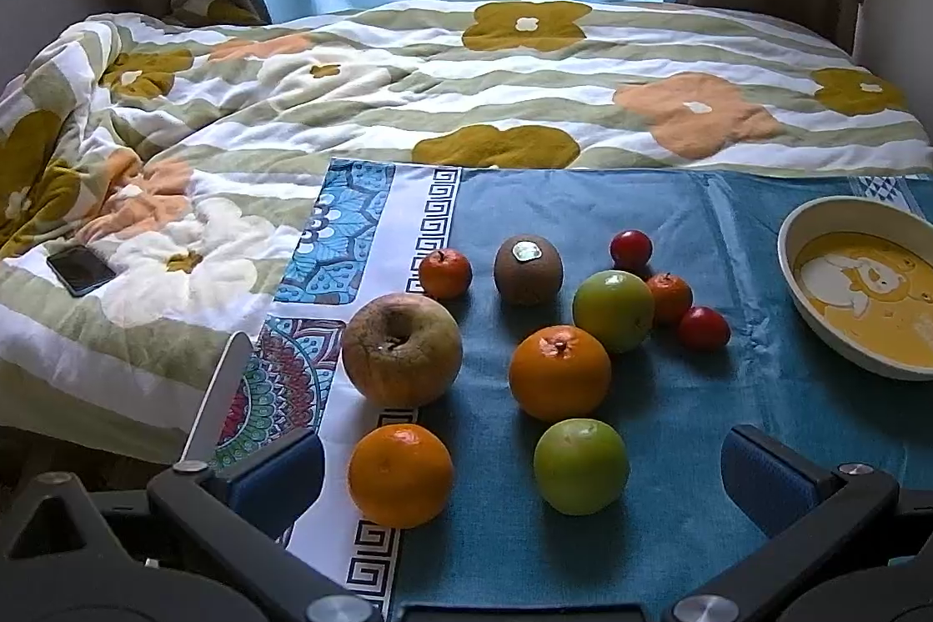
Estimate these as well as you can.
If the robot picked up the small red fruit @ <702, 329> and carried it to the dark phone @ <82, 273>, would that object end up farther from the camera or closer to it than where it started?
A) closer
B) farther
B
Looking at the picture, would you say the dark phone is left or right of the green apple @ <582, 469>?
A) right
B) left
B
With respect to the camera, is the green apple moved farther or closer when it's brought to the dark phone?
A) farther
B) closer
A
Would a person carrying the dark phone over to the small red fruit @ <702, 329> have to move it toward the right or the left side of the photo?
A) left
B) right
B
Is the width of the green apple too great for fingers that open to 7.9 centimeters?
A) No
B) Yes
A
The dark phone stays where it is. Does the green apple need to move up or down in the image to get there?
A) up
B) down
A
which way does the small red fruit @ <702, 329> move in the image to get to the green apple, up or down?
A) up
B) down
B
